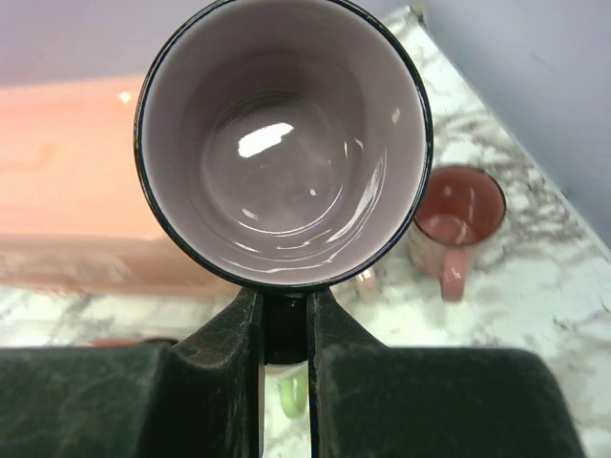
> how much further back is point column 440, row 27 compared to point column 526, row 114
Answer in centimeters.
10.0 centimetres.
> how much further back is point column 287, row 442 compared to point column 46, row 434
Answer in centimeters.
37.8 centimetres.
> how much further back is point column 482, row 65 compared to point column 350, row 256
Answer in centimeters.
41.3 centimetres.
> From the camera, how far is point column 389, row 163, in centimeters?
12.5 centimetres.
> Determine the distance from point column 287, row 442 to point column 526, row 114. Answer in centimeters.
50.3 centimetres.
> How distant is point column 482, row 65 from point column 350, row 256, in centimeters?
53.7 centimetres.
